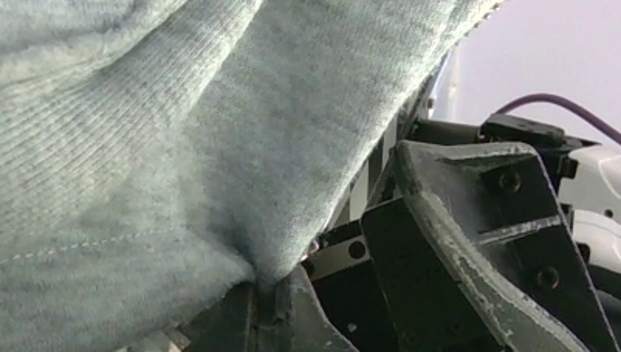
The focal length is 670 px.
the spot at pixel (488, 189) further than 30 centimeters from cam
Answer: No
